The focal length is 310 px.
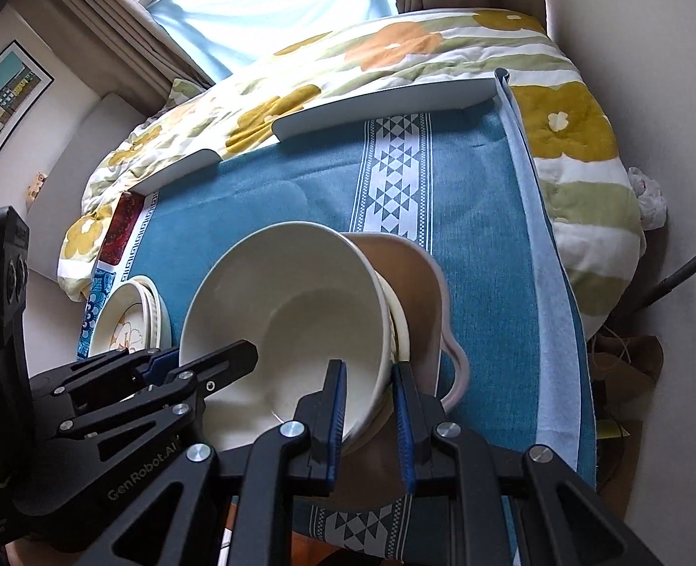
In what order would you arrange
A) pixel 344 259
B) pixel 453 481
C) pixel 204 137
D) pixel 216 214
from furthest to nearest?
pixel 204 137 → pixel 216 214 → pixel 344 259 → pixel 453 481

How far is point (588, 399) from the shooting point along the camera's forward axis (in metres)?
0.109

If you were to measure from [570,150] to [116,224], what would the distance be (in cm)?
79.1

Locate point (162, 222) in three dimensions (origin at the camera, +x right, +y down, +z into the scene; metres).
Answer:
(-0.283, -0.092, 0.401)

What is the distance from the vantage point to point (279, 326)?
0.174 m

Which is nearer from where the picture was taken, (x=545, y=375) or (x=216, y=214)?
(x=545, y=375)

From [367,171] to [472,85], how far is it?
0.136 meters

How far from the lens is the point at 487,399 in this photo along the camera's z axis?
163mm

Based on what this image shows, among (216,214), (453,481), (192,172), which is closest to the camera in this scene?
(453,481)

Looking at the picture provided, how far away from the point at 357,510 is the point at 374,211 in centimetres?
21.7

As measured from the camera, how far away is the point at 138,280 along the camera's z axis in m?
0.309

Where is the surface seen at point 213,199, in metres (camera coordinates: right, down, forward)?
(-0.175, -0.108, 0.361)

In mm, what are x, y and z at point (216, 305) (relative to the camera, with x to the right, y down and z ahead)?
(-74, 12, 162)

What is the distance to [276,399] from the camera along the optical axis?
0.530 ft

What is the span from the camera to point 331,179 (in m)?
0.290

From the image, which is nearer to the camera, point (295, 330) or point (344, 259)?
point (344, 259)

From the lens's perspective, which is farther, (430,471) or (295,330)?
(295,330)

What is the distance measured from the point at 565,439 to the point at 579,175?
1.341ft

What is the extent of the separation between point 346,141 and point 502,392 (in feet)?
0.909

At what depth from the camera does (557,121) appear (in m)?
0.400

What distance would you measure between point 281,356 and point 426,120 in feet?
0.841

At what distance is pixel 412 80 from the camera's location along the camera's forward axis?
1.980 ft

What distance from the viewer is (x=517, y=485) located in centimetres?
5.7
